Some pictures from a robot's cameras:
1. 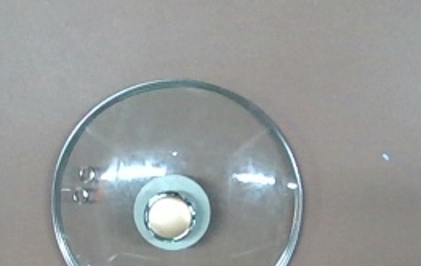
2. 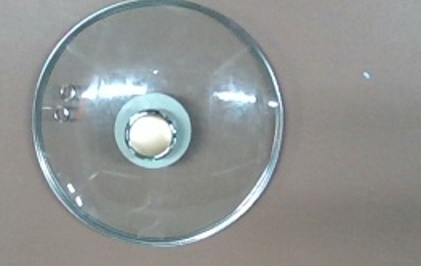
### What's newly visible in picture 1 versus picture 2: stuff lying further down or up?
up

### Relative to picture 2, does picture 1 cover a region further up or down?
up

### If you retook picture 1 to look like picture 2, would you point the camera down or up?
down

